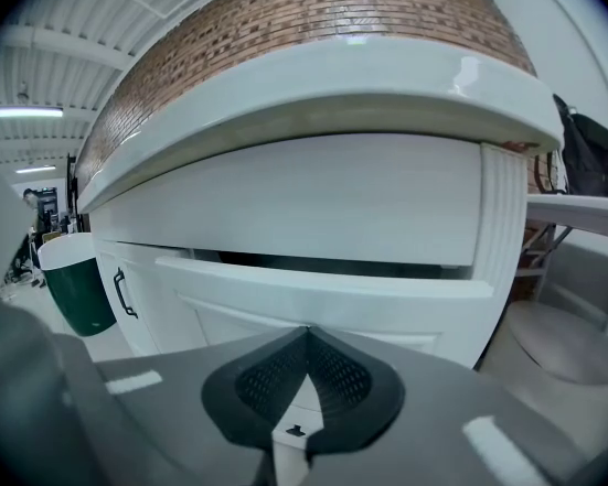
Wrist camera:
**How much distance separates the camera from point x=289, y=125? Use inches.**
3.6 inches, roughly.

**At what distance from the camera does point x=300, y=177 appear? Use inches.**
I'd estimate 4.3 inches.

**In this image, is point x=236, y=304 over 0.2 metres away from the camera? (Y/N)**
N.

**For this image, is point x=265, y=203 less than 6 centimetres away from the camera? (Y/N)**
N.

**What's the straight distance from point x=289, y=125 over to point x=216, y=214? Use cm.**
They're about 9.6 centimetres apart.

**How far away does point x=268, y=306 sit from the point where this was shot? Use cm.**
That's 11.7 centimetres.

